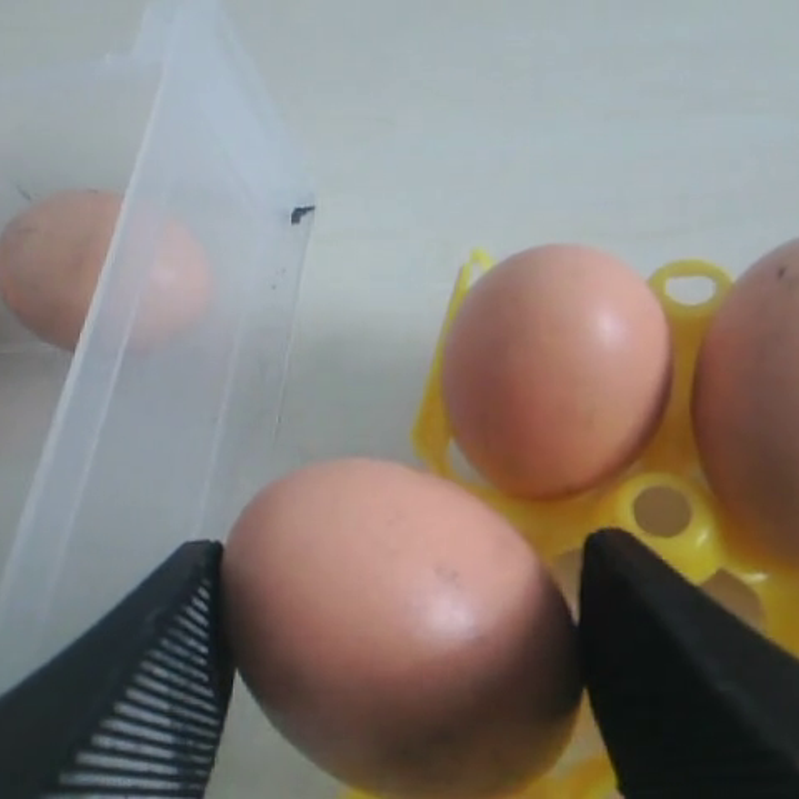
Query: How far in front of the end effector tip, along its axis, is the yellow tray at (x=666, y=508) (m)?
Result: I'd say 0.021 meters.
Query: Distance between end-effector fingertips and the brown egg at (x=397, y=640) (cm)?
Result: The brown egg at (x=397, y=640) is 2.4 centimeters away.
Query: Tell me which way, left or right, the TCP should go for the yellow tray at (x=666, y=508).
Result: Right, that's it.
